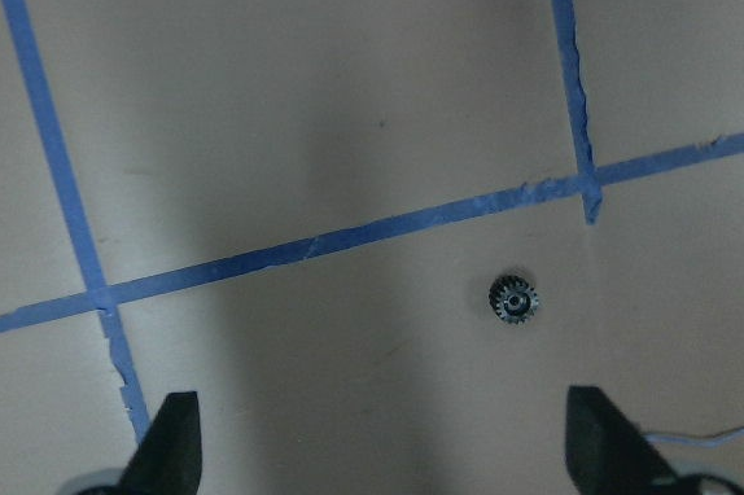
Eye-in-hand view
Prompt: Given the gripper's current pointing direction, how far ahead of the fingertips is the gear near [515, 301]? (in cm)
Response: About 11.4 cm, forward only.

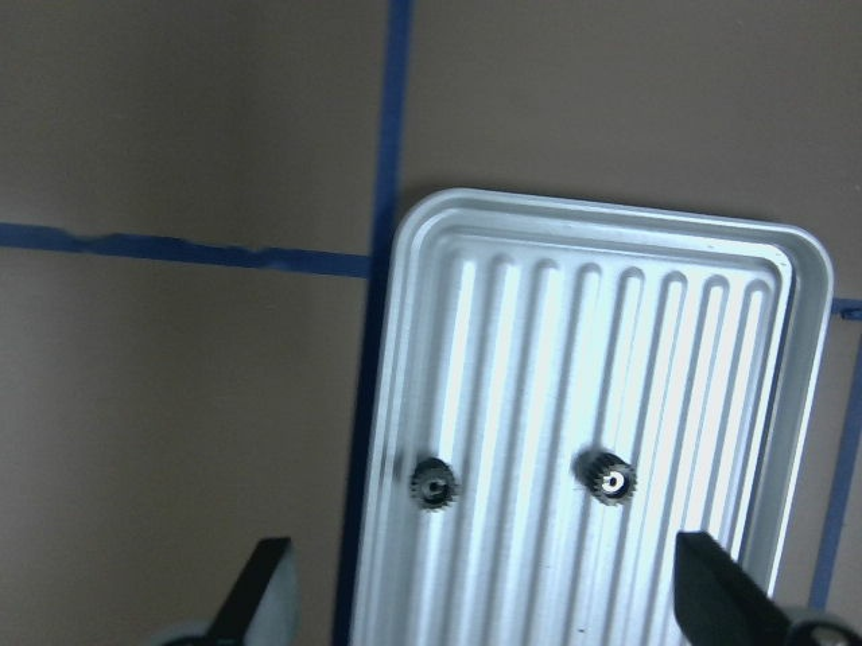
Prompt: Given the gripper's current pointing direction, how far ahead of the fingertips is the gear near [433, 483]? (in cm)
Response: About 12.3 cm, forward only.

